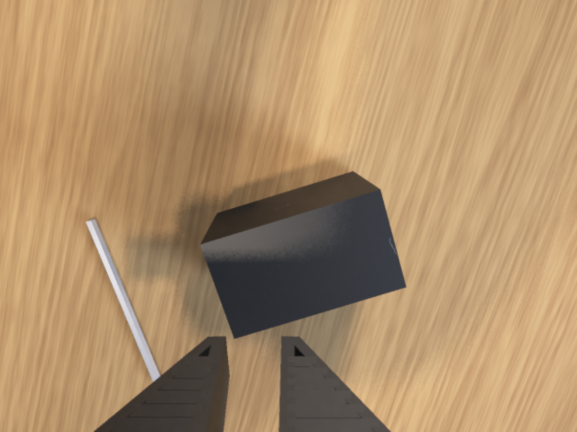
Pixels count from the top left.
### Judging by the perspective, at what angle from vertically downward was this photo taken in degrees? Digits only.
13

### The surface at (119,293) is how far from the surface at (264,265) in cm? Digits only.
8

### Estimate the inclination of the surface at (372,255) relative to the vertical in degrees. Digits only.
90

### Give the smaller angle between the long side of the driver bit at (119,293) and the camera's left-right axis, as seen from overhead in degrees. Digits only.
73

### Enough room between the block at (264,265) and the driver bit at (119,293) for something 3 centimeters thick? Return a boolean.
True

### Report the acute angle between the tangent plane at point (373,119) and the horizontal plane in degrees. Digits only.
0

